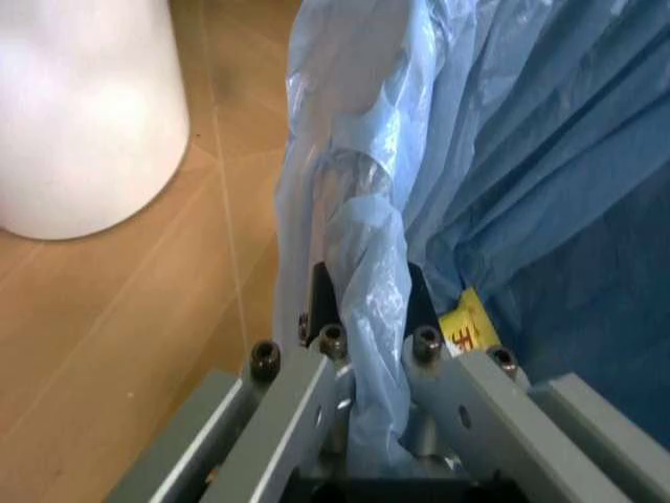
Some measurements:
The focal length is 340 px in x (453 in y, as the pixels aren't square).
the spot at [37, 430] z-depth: 0.420 meters
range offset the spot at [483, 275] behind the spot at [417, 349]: 0.187 meters
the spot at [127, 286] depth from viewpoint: 0.507 meters
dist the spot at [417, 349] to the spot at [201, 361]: 0.448 meters
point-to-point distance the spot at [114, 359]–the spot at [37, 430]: 0.098 meters
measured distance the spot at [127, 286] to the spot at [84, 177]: 0.127 meters
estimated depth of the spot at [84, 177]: 0.464 meters
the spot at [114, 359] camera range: 0.464 meters
